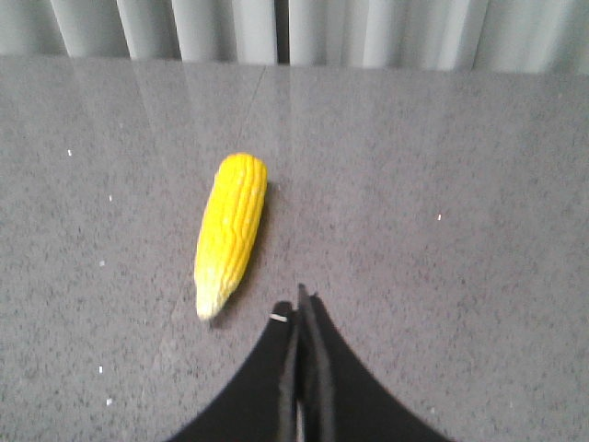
Q1. how far is the corn located at (236, 198) in front of gripper along the direction its pointing
Answer in millimetres. No need to be exact.
A1. 283

Q2. In this picture, the corn located at (236, 198) is left of the gripper or right?
A2. left

